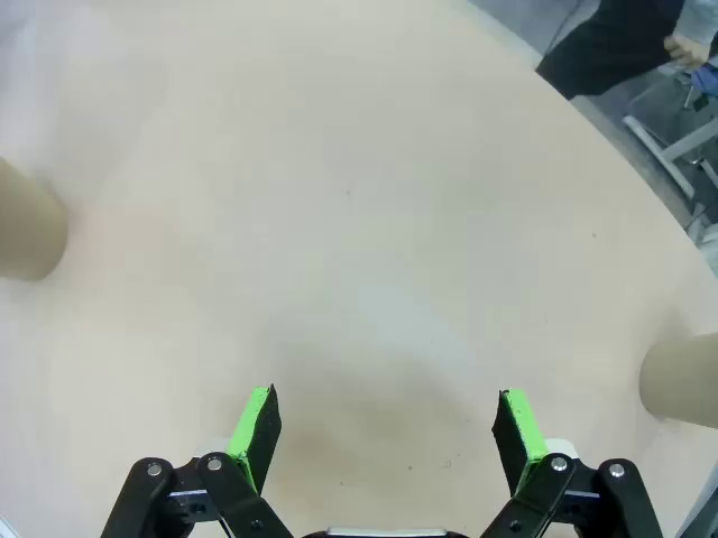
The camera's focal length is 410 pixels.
What is the depth value of the cup @ <681, 380>?
Answer: around 22.8 cm
how far is it the cup @ <681, 380> to pixel <624, 435>
Answer: around 6.8 cm
Straight-line distance, pixel <606, 207> to pixel <395, 476>?
Answer: around 26.5 cm
Tell me whether pixel <606, 207> is closer to the camera than pixel <98, 210>. Yes or no?
Answer: no
Between pixel <660, 284> and pixel <379, 434>, which is at greater depth?
Answer: pixel <660, 284>
How far apart, point to point, are pixel <473, 226> and pixel <379, 434>?
Answer: around 15.3 cm
What's the depth to pixel <473, 226>?
Answer: around 27.5 cm
Say the depth of pixel <395, 476>.
Answer: around 24.5 cm
